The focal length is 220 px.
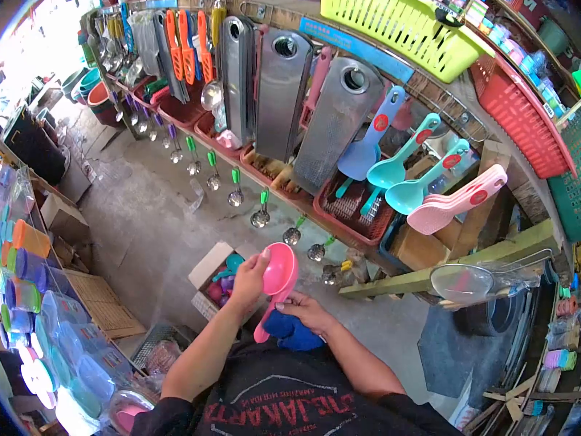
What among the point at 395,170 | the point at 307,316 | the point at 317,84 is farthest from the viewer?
the point at 307,316

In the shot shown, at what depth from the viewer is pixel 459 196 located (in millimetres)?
257

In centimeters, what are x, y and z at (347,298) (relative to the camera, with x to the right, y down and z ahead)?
(35.0, 49.8, 129.9)

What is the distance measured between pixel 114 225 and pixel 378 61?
1.69 meters

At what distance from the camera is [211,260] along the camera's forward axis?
1.12 meters

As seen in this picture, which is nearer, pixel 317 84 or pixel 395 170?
pixel 317 84

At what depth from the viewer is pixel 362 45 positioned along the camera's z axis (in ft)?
0.72

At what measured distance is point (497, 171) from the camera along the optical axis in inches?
7.37

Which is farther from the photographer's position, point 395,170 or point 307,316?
point 307,316

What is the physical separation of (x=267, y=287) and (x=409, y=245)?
470 mm

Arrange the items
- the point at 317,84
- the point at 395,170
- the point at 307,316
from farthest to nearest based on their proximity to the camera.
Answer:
the point at 307,316 > the point at 395,170 > the point at 317,84

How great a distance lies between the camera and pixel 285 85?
330mm

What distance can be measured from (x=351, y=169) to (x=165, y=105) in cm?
82.0

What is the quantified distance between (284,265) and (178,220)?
112.7cm

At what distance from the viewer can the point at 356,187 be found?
758mm

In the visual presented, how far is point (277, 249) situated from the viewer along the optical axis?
0.42m

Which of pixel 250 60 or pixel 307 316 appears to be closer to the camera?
pixel 250 60

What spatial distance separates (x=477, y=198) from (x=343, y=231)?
19.62 inches

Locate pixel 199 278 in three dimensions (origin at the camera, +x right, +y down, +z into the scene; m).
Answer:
(-0.489, 0.320, 1.093)

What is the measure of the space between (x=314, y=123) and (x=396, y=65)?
0.17 meters

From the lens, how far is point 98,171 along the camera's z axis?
1.28 metres

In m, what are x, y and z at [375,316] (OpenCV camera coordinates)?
(0.564, 0.661, 1.318)

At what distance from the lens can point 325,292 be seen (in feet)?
4.32
